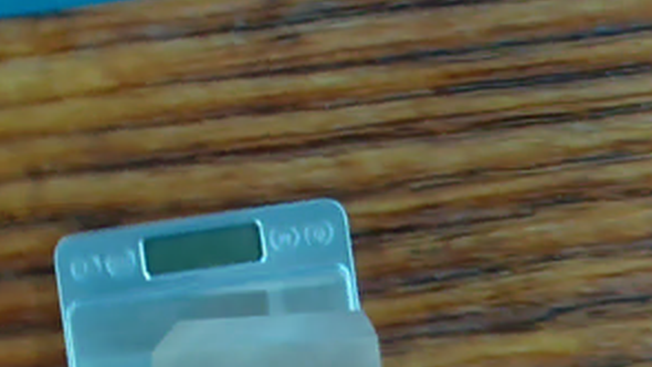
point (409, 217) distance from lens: 372 mm
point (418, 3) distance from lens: 370 mm
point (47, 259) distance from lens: 365 mm
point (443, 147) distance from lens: 372 mm
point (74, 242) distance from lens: 354 mm
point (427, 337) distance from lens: 374 mm
